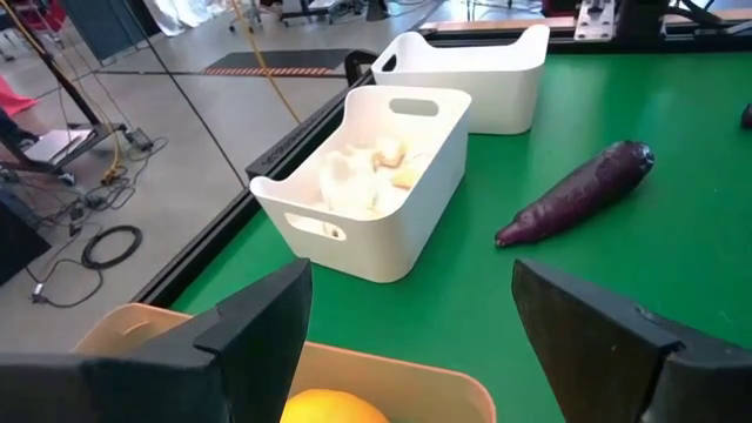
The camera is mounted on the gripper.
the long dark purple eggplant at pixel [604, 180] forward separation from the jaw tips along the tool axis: 212 mm.
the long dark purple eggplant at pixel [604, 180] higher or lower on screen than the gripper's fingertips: Higher.
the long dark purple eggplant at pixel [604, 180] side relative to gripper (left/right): Right.
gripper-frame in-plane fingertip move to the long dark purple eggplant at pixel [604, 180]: Right 177 mm, down 25 mm.
